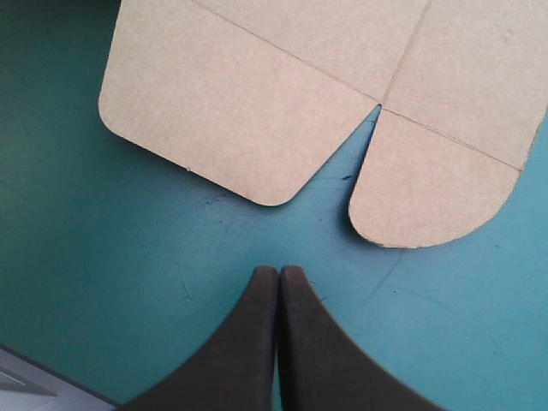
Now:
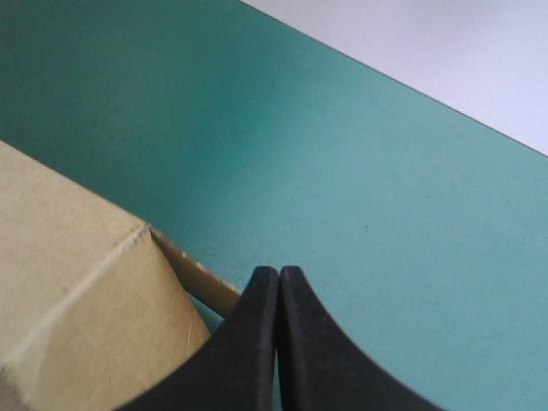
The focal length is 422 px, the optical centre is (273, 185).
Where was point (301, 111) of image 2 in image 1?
out of view
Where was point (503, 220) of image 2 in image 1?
out of view
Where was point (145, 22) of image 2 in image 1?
out of view
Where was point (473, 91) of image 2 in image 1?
out of view
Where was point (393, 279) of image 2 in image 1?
out of view
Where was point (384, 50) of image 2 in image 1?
out of view
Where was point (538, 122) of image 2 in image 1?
out of view
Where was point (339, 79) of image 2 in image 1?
out of view
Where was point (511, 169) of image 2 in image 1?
out of view
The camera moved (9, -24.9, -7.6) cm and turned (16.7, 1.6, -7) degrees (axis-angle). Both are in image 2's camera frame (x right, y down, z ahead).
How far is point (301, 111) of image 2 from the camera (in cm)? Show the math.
Match in image 1: out of view, so can't triangulate
Depth ~ 55.3 cm
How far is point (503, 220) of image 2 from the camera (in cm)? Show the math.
Match in image 1: out of view, so can't triangulate
Depth ~ 50.8 cm
